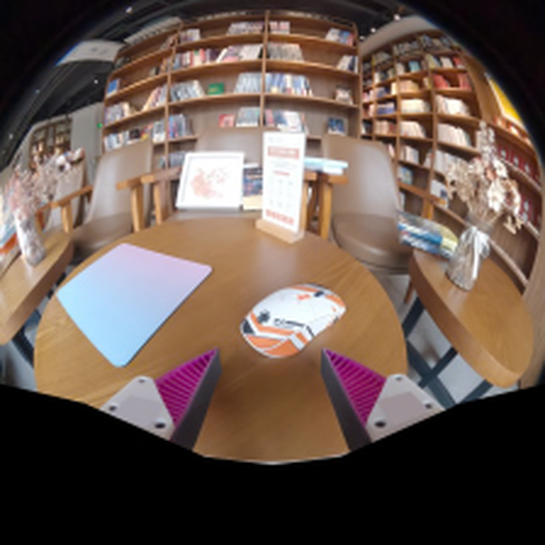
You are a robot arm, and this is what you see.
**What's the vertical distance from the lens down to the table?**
19cm

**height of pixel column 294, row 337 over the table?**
2cm

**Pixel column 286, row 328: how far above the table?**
3cm

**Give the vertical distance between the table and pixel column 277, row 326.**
3cm

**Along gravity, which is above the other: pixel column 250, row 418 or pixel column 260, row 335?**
Pixel column 260, row 335

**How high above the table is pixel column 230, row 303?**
0cm

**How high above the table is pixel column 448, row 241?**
4cm

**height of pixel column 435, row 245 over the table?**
2cm

